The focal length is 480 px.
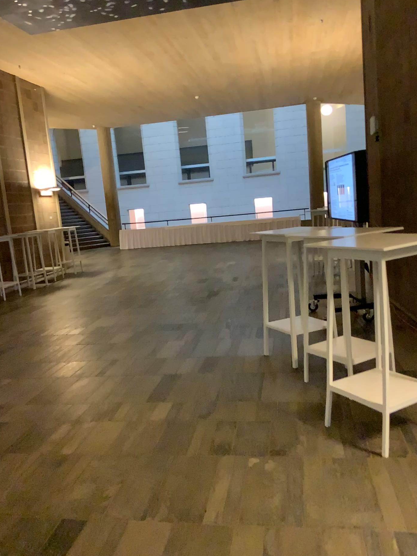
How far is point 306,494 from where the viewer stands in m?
2.40

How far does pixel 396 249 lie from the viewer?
260 centimetres

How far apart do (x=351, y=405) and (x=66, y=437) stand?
1.97 meters

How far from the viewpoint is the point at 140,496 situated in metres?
2.50

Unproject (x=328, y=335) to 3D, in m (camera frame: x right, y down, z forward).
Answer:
(0.88, 0.42, 3.51)

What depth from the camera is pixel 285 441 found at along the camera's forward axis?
9.66 feet

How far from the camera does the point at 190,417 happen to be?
339 cm

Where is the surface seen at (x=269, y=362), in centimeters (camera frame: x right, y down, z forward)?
(56, 77, 438)

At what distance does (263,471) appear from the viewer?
2.64m

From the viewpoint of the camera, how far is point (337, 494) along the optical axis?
238 cm

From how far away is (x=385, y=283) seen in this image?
2.94 metres

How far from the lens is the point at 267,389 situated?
376 cm

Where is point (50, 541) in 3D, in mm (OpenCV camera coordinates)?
(-726, 1209, 2208)

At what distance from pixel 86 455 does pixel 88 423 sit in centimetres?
46

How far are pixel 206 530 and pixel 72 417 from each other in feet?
5.47

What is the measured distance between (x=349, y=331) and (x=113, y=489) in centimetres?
191

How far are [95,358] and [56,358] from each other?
1.38 feet

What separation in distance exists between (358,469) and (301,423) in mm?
612
